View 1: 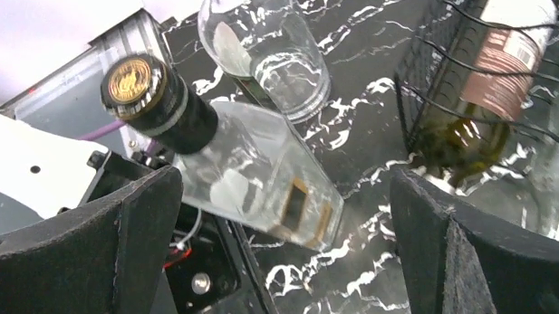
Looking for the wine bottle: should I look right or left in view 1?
right
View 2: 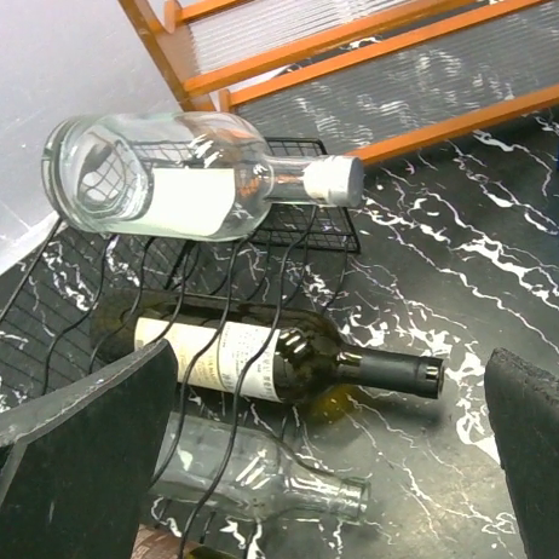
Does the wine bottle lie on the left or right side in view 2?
left
